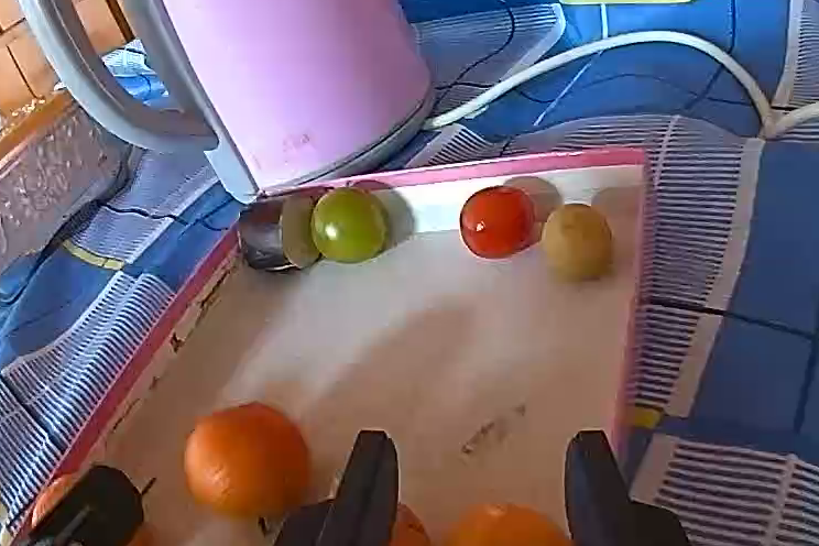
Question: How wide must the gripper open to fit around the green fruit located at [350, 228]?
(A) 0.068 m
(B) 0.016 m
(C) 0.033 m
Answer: (C)

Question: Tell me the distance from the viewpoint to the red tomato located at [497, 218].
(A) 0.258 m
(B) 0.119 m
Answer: (A)

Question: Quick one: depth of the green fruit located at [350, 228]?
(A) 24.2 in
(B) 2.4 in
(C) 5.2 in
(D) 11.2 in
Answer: (D)

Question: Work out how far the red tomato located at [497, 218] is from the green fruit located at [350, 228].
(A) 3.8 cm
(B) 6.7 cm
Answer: (B)

